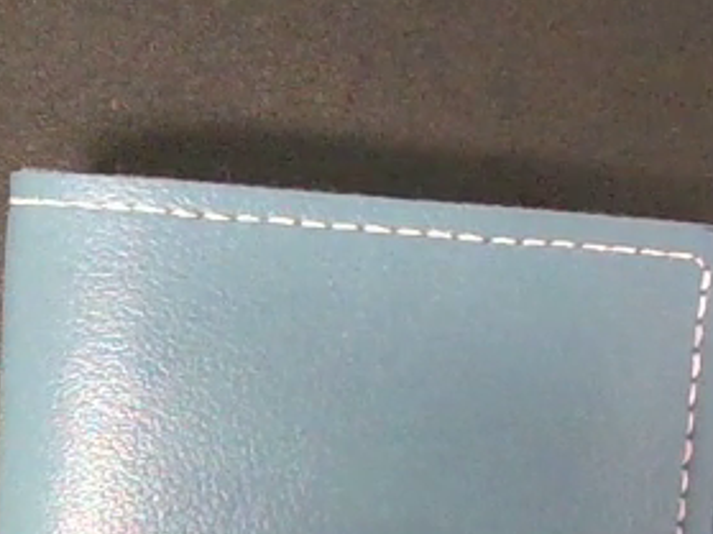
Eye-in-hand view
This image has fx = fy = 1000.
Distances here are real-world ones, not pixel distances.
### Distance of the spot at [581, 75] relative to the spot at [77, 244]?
~5.7 centimeters

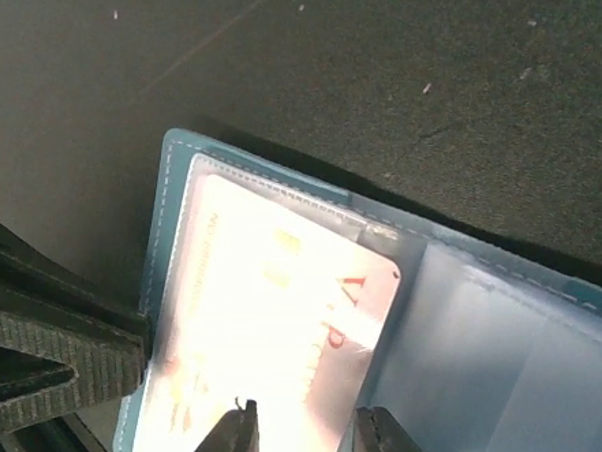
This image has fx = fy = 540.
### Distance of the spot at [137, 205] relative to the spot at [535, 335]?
~11.9 centimeters

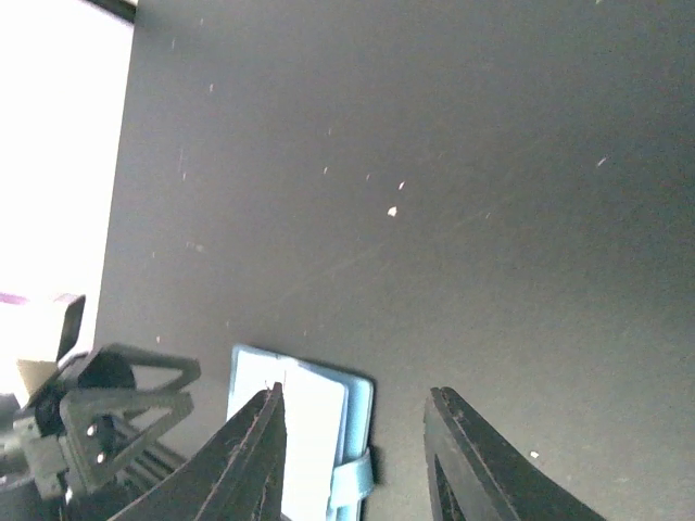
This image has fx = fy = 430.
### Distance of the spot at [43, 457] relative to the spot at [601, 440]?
~32.3 centimeters

